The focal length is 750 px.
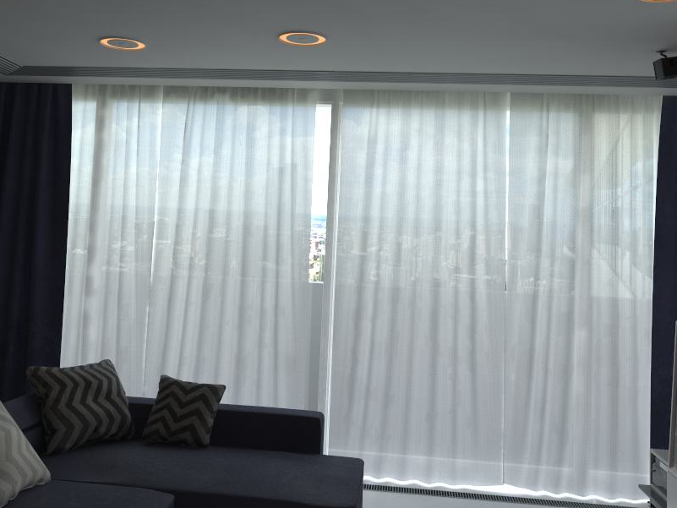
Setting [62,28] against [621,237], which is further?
[621,237]

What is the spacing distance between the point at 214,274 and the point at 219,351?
52cm

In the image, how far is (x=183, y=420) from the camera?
4.33 meters

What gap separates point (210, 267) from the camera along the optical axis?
16.8 feet

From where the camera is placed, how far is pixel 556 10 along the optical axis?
320 cm

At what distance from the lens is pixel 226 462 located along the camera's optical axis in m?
4.02

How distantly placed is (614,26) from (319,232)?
2.45 metres

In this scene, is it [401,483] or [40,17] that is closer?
[40,17]

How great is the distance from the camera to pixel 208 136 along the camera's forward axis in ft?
17.0

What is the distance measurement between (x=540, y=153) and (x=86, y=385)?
313cm

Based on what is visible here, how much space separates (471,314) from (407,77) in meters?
1.58

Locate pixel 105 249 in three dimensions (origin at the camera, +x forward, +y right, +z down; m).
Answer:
(5.27, -1.65, -0.03)

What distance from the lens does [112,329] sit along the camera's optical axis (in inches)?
207

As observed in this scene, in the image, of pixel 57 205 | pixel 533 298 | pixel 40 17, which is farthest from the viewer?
pixel 57 205

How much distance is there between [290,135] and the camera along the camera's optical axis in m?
5.13

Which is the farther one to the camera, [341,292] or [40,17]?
[341,292]

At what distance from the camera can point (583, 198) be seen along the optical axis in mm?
4925

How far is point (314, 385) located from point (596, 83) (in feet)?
8.78

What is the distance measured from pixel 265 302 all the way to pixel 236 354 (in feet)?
1.32

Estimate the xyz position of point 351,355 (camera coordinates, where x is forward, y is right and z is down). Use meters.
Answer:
(5.01, 0.08, 0.66)

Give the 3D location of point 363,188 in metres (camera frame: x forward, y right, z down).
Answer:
(5.01, 0.17, -0.44)

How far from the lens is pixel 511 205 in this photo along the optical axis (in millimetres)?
4935

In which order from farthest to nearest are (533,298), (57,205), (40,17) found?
(57,205) → (533,298) → (40,17)
